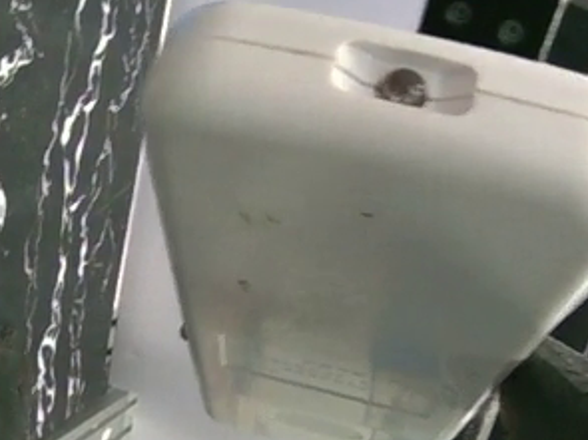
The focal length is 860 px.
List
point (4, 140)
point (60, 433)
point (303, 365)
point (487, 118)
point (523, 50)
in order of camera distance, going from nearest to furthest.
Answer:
point (487, 118), point (303, 365), point (523, 50), point (4, 140), point (60, 433)

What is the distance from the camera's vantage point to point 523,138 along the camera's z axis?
0.082 meters

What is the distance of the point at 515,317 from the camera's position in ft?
0.349

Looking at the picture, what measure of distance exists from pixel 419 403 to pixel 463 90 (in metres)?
0.072

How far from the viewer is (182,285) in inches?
4.91

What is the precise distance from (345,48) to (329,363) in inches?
2.52

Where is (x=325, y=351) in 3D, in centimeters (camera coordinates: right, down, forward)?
(0.5, 2.0, 13.2)

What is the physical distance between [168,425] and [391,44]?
0.801 m

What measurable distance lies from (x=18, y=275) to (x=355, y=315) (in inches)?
20.01

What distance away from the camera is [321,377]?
143 mm

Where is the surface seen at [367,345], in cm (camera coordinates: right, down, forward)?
(1.1, 1.8, 12.6)

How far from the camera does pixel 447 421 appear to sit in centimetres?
14.9

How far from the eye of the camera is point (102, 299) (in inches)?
29.10

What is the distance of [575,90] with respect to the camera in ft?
0.279

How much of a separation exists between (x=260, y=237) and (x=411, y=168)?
0.086 ft

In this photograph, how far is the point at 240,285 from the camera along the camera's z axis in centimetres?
11.8

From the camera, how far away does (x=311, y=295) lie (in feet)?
0.377

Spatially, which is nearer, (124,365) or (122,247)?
(122,247)

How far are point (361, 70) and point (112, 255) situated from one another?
2.209ft

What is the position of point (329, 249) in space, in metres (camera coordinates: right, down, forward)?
(0.004, 0.004, 0.102)

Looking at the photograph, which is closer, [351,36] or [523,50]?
[351,36]

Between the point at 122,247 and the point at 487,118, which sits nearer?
the point at 487,118

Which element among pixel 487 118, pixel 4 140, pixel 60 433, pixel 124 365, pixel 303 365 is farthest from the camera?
pixel 124 365
